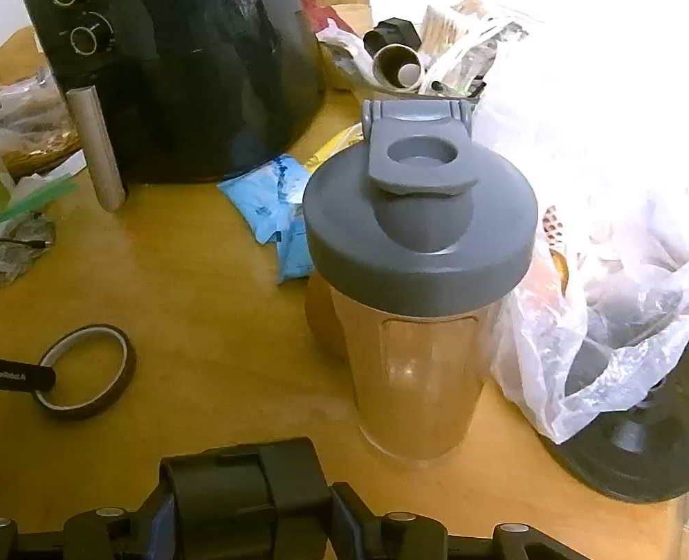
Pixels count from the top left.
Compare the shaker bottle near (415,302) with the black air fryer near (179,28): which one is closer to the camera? shaker bottle
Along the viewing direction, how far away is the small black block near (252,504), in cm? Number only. 11.6
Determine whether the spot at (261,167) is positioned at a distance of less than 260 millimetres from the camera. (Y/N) N.
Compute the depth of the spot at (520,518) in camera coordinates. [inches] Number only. 10.4
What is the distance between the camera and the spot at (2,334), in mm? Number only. 405
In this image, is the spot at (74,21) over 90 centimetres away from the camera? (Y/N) N.
